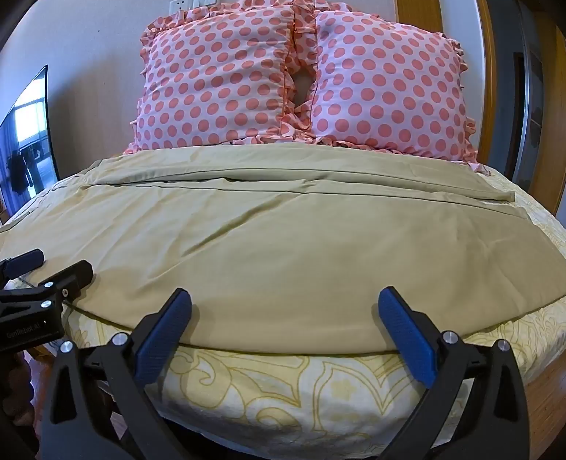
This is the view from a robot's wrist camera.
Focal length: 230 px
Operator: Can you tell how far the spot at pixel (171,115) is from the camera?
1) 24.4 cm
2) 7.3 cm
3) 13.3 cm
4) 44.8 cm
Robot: 4
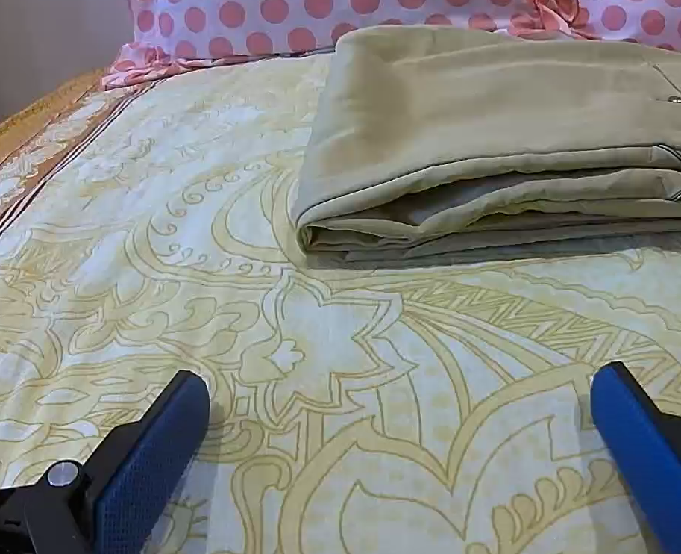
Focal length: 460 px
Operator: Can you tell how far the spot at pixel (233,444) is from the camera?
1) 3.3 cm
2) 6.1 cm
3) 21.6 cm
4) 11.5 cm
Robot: 4
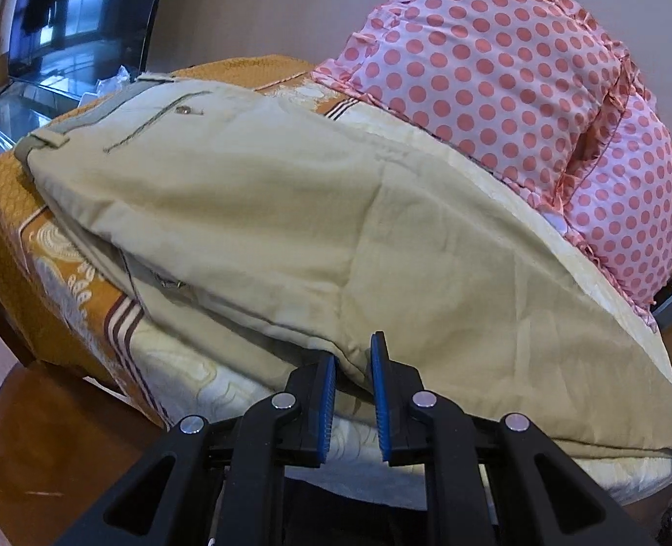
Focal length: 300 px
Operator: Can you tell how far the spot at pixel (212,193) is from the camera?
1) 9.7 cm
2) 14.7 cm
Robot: 2
